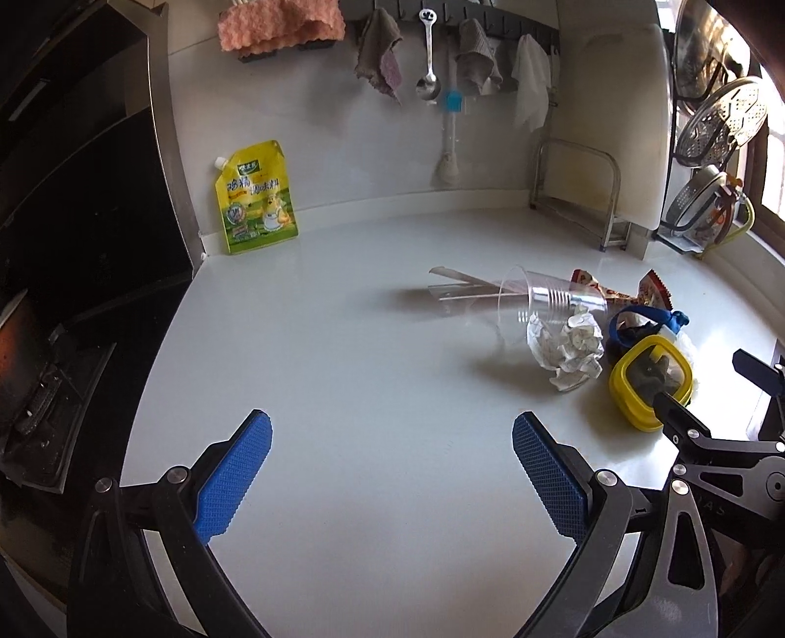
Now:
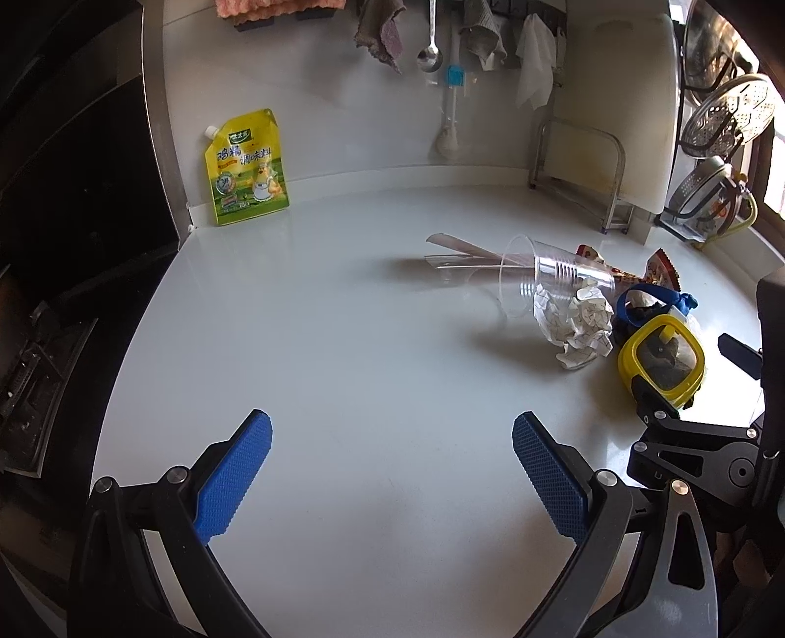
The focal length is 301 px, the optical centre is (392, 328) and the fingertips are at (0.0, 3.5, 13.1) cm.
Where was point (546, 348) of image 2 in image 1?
[540, 373]
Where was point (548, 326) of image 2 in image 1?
[542, 352]
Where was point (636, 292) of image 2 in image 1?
[628, 313]
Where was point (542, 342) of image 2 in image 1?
[536, 367]
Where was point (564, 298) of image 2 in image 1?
[558, 322]
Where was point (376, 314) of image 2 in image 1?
[382, 343]
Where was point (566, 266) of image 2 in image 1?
[559, 293]
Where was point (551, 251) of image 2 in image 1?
[545, 280]
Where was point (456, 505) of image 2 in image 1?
[456, 515]
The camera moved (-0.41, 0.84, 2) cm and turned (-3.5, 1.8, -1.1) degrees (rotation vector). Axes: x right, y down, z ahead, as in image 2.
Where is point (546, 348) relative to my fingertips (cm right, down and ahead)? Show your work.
Match in image 1: (540, 373)
Lens distortion: small
With the camera's turn undone = (540, 373) rotated by (3.5, -1.8, 1.1) degrees = (527, 357)
Shift in x = 527 - 546 = -19 px
Pixels from centre = 527 - 392 = 135 px
Depth = (focal length * move right - pixels from centre * move ahead) / shift = (301 * (-0.41) - 135 * 2) / (-19) = (-123.41 - 270) / (-19) = -393.41 / (-19) = 20.7 cm
Right of the camera: about 11.7 cm
Down from the camera: about 1.5 cm
Offset = (right, down, depth) - fingertips = (11.7, 1.5, 20.7) - (0.0, 3.5, 13.1) = (11.7, -2.0, 7.6) cm
Is that point where the fingertips would close? no
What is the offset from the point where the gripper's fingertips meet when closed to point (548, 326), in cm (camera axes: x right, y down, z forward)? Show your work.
Match in image 1: (542, 352)
Lens distortion: too large to triangulate
Estimated depth: about 18.6 cm
Right of the camera: about 10.7 cm
Down from the camera: about -0.2 cm
Offset = (right, down, depth) - fingertips = (10.7, -0.2, 18.6) - (0.0, 3.5, 13.1) = (10.7, -3.7, 5.5) cm
Is that point where the fingertips would close? no
